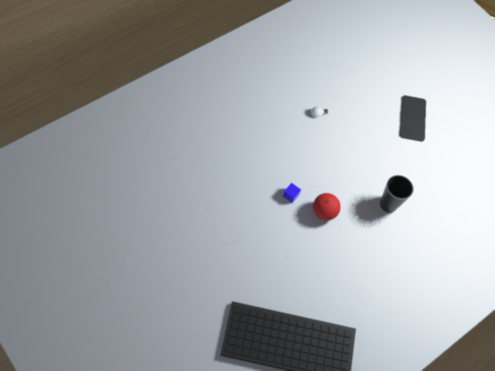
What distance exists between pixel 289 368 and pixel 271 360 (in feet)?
0.144

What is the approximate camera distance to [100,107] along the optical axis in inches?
69.34

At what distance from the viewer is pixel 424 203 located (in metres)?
1.718

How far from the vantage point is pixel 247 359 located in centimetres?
147.1

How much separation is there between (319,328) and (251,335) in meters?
0.162

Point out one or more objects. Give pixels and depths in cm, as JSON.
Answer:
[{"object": "cube", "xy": [291, 192], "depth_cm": 165.9}, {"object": "phone", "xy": [413, 118], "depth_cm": 183.3}]

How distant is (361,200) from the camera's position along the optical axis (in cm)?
170.5

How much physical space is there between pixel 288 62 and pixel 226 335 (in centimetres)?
83.0

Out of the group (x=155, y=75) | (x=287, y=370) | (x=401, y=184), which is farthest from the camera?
(x=155, y=75)

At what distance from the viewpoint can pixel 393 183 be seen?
5.452ft

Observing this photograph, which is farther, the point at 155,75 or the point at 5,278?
the point at 155,75

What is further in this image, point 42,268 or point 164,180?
point 164,180

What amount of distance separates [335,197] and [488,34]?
2.712ft

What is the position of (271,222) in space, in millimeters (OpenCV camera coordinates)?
(62, 94, 1651)

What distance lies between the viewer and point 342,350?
4.926 ft

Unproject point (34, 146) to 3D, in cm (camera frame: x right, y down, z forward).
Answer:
(-55.6, -10.2, 168.6)

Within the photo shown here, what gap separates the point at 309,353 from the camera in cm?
149.1

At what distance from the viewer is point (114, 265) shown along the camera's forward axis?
1.558m
